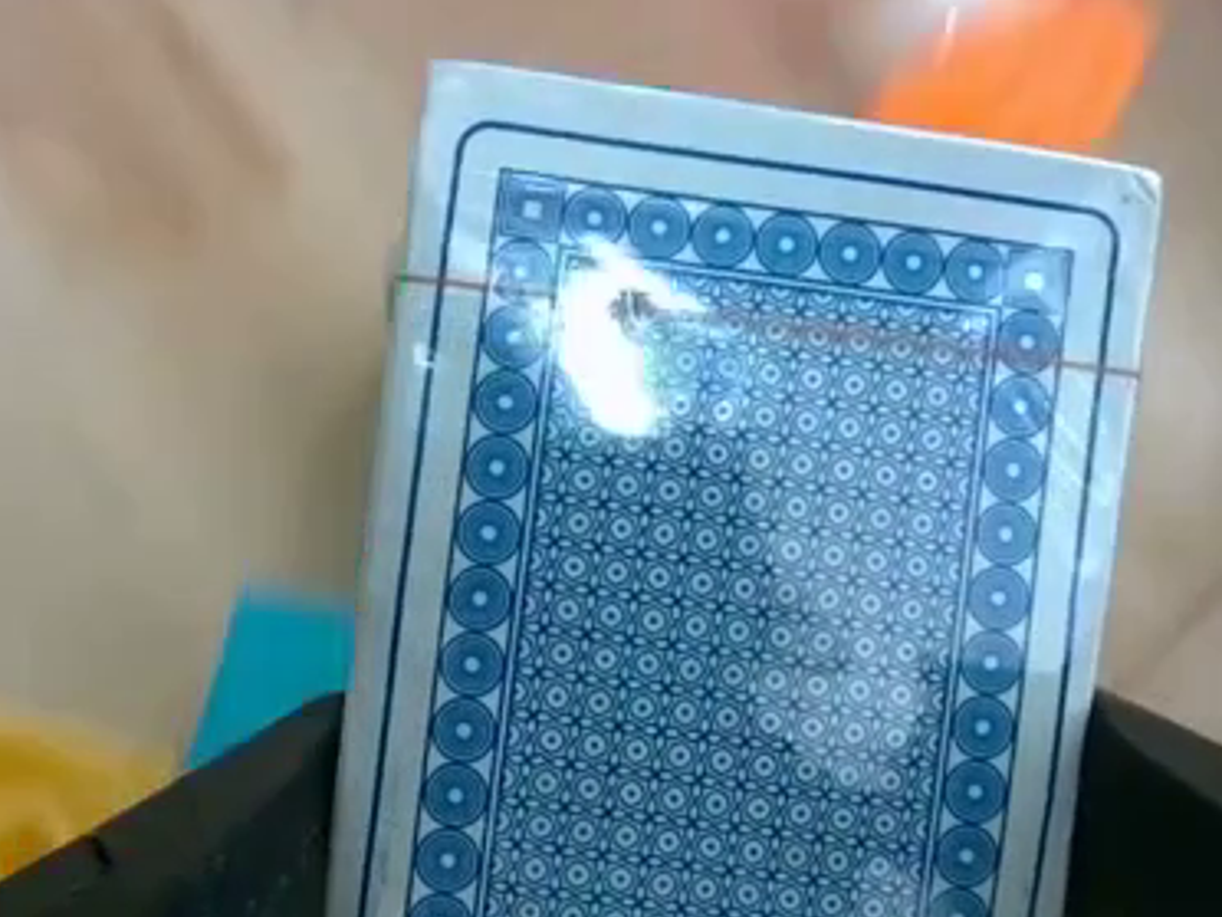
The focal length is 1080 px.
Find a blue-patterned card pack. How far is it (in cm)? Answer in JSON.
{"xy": [767, 323], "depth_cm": 9.1}
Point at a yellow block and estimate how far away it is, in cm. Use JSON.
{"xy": [8, 780], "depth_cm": 13.4}
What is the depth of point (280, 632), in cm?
13.6
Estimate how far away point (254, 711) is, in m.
0.13
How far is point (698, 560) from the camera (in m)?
0.09
